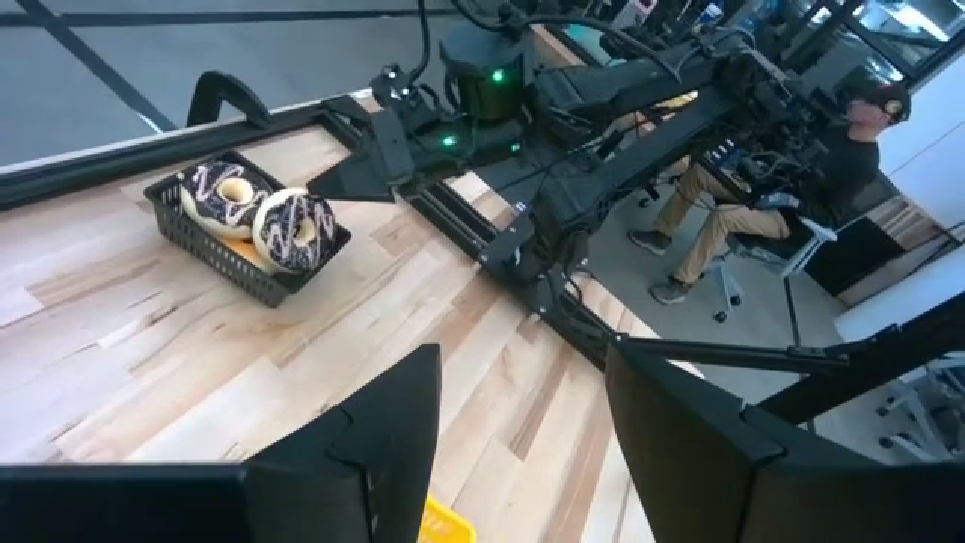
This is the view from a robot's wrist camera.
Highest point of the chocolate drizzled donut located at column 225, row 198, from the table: 67mm.
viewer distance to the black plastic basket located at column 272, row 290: 460mm.
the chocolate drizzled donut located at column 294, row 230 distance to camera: 460mm.
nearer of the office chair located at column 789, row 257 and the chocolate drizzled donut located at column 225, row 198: The chocolate drizzled donut.
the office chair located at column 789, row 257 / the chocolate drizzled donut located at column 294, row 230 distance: 2312mm.
